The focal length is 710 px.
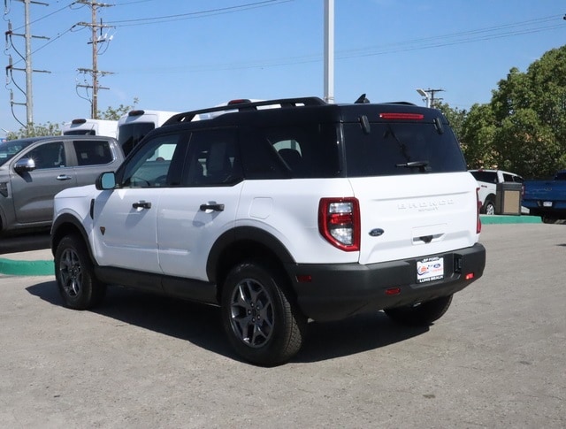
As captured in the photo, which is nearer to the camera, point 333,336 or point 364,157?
point 364,157

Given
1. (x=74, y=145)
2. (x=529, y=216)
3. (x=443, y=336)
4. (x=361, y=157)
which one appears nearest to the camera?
(x=361, y=157)

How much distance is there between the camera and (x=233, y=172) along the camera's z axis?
19.7 ft

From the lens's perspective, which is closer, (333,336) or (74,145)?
(333,336)

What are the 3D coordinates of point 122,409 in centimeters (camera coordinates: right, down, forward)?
(-108, 130, 475)

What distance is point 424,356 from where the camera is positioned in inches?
231

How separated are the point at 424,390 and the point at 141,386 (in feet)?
6.76

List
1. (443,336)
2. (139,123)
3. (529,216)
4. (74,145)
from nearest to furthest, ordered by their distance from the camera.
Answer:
(443,336)
(74,145)
(139,123)
(529,216)

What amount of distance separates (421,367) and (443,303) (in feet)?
4.20

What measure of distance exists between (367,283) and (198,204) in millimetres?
1767

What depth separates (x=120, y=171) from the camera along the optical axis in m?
7.35

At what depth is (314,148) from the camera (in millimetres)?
5402

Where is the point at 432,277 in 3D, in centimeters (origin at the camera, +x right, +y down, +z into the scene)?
(120, 50, 565)

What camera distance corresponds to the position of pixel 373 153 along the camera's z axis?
5.50 m

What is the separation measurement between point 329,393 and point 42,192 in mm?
8488

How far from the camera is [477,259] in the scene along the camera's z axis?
605cm

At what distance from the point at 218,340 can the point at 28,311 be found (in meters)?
2.67

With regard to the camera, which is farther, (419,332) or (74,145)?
(74,145)

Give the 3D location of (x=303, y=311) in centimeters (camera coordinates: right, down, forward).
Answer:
(16, 74, 538)

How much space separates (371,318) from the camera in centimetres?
736

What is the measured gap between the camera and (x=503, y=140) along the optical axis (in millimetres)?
33094

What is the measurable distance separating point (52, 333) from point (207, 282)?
73.6 inches

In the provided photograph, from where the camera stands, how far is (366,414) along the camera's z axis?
4562 millimetres
